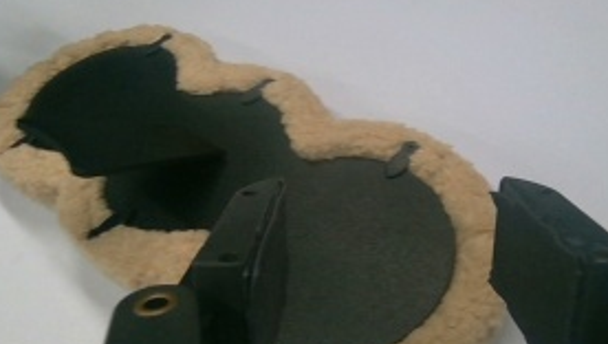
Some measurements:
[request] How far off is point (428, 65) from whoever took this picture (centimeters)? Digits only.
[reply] 28.2
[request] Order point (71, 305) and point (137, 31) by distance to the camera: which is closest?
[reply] point (71, 305)
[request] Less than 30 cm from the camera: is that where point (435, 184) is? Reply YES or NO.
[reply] YES
